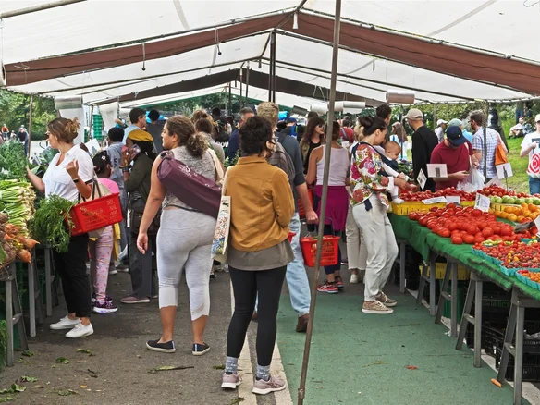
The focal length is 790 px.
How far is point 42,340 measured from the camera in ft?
24.6

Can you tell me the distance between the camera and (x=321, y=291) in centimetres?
974

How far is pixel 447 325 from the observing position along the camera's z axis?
8.19 meters

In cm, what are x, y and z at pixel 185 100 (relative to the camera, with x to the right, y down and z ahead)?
(-349, -422, 3267)

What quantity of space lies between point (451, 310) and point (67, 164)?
3974 mm

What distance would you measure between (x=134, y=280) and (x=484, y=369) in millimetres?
4352

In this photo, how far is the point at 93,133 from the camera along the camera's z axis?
2866 centimetres

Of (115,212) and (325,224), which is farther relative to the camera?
(325,224)

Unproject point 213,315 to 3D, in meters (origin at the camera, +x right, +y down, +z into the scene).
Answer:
(-0.61, 1.22, 8.53)

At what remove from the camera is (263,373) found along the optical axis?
588cm

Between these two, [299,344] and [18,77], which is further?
[18,77]

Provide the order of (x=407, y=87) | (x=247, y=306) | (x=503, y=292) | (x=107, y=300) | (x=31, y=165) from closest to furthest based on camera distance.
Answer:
(x=247, y=306) → (x=503, y=292) → (x=107, y=300) → (x=31, y=165) → (x=407, y=87)

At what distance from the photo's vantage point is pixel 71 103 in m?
16.7

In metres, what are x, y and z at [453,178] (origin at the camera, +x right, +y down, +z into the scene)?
(2.58, -0.33, 11.26)

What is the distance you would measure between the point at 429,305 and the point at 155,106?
2731cm

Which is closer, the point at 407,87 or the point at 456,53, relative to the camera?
the point at 456,53

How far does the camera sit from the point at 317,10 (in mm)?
9990

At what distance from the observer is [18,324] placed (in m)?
7.02

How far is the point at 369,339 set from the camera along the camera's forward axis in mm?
7556

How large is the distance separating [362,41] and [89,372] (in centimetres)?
624

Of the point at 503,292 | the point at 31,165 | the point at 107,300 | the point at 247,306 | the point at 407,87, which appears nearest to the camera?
the point at 247,306

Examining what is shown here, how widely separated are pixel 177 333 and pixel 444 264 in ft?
10.2

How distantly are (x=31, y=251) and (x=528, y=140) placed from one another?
33.2 feet
